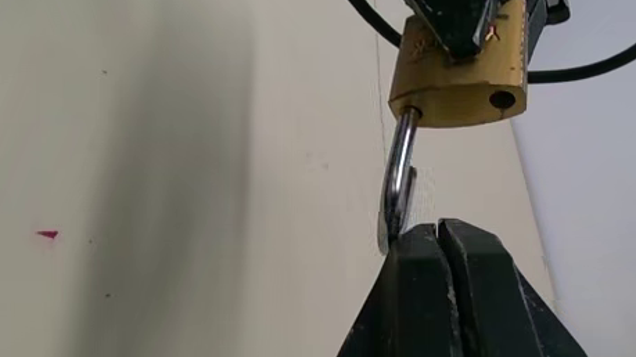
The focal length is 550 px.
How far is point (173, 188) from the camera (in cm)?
26.0
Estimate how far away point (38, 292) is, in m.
0.189
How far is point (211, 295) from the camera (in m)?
0.254
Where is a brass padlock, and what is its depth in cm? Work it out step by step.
Pixel: (478, 92)
Opposite edges: (397, 63), (527, 60)
Span in pixels = √((527 - 397)² + (63 - 60)²) = 130 px
Actual span ≈ 2.6 cm
Distance from the camera = focal length · actual span / span in pixels = 550 · 2.6 / 130 = 11.0 cm
